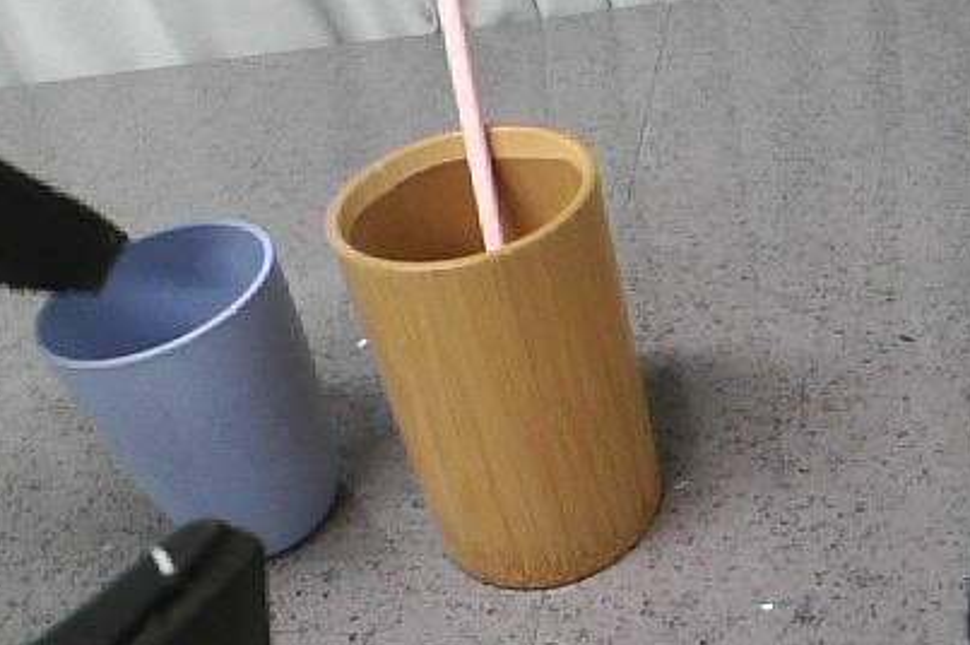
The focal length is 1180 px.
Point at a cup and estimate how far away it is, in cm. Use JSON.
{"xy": [188, 362], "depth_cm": 35.9}
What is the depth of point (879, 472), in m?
0.401
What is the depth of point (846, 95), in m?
0.621
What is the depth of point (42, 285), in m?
0.374
